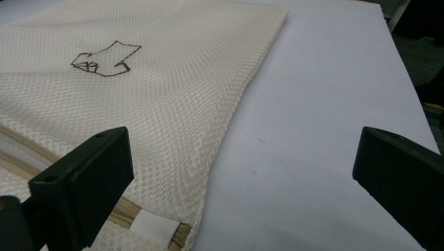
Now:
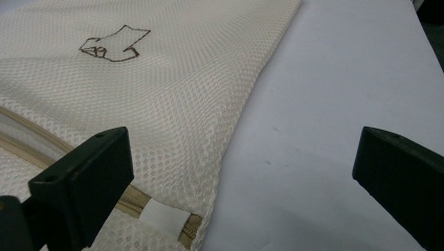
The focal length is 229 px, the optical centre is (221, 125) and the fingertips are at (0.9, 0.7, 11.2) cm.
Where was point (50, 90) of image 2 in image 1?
[42, 105]
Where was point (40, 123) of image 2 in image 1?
[32, 138]
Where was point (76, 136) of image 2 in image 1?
[69, 149]
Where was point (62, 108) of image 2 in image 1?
[54, 123]
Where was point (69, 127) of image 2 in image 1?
[61, 141]
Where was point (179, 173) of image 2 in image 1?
[169, 184]
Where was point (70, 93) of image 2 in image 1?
[62, 108]
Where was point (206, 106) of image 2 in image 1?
[195, 119]
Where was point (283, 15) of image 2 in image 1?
[267, 32]
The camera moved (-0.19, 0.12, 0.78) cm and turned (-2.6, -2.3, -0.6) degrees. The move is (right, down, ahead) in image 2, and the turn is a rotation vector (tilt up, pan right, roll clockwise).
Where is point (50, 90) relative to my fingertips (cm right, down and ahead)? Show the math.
In image 1: (42, 105)
Lens distortion: small
Corrected for the turn = (42, 105) rotated by (2.6, 2.3, 0.6) degrees = (56, 93)
Shift in x = 56 - 50 = 6 px, too small to triangulate
Depth ≈ 15.9 cm
Right of the camera = (x - centre x) · depth / focal length = (50 - 221) · 15.9 / 229 = -11.9 cm
Down from the camera = (y - centre y) · depth / focal length = (90 - 125) · 15.9 / 229 = -2.4 cm
From the fingertips = (right, down, depth) - fingertips = (-11.9, -2.4, 15.9) - (0.9, 0.7, 11.2) = (-12.8, -3.1, 4.7) cm
Is that point where the fingertips would close? no
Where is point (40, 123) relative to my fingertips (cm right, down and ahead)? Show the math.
In image 1: (32, 138)
Lens distortion: small
Corrected for the turn = (32, 138) rotated by (2.6, 2.3, 0.6) degrees = (47, 125)
Shift in x = 47 - 40 = 7 px, too small to triangulate
Depth ≈ 12.8 cm
Right of the camera ≈ -10.3 cm
Down from the camera ≈ -0.1 cm
From the fingertips = (right, down, depth) - fingertips = (-10.3, -0.1, 12.8) - (0.9, 0.7, 11.2) = (-11.2, -0.8, 1.6) cm
Is that point where the fingertips would close? no
